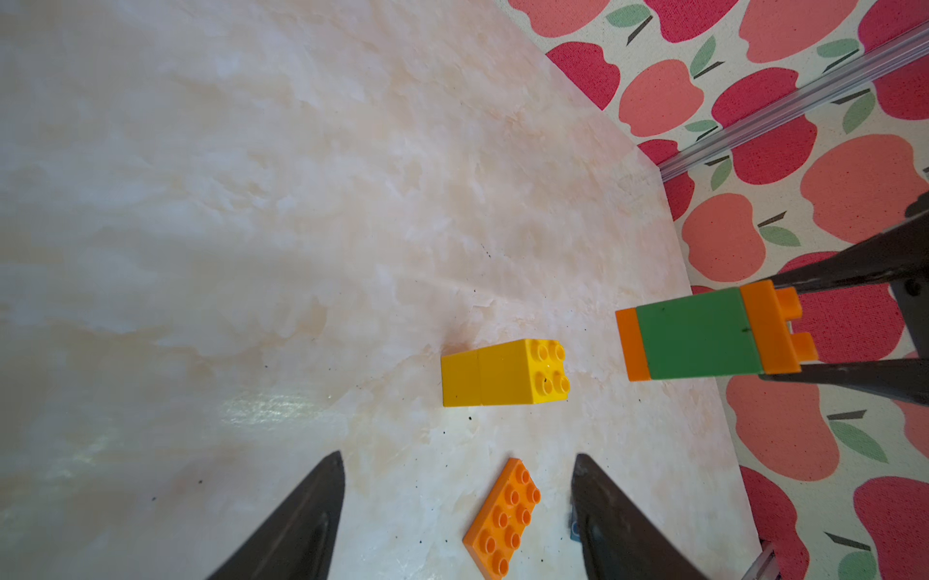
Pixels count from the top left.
- If you stood behind the lens, would the green lego brick @ 698,337 be on your right compared to the orange brick @ 504,516?
- yes
- When laying out callouts, which side of the green lego brick @ 698,337, right or left, is farther from the gripper?
- right
- Pulled directly away from the camera, would the green lego brick @ 698,337 lead the way ahead of the orange brick @ 504,516?
- no
